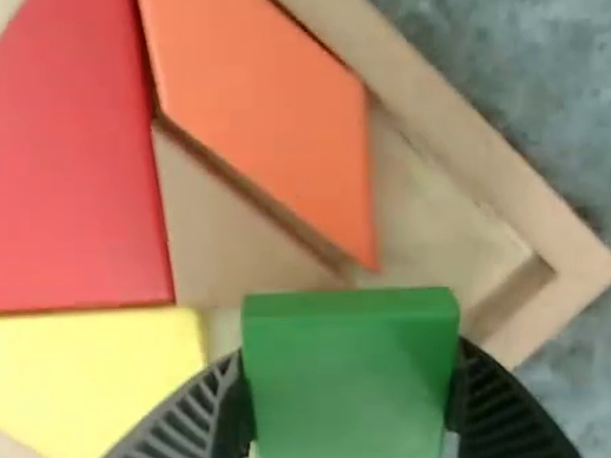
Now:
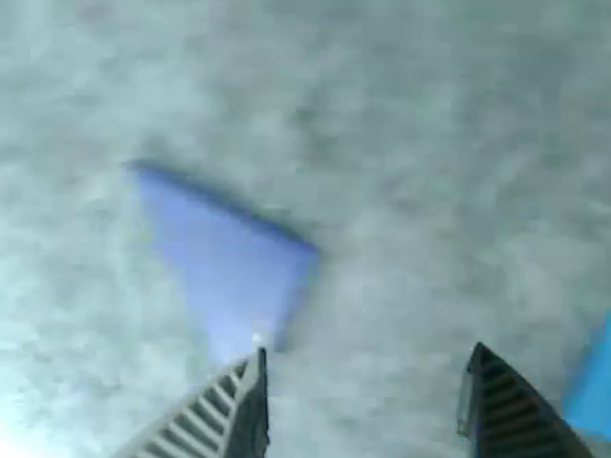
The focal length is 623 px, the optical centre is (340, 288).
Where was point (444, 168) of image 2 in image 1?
out of view
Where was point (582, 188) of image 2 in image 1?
out of view
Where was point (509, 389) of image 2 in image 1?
on the gripper
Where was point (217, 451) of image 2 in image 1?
on the gripper
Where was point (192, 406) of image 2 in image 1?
on the gripper
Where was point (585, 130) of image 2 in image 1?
out of view
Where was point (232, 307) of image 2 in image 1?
out of view
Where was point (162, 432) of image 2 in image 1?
on the gripper
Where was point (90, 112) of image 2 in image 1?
out of view
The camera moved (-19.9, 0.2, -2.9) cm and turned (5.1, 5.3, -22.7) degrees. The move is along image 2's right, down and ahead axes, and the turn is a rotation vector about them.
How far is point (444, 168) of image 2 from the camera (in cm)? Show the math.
Same point in image 1: out of view, so can't triangulate
Depth by eye ≈ 15.6 cm
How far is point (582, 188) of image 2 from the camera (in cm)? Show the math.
Same point in image 1: out of view, so can't triangulate
Depth by eye ≈ 15.5 cm
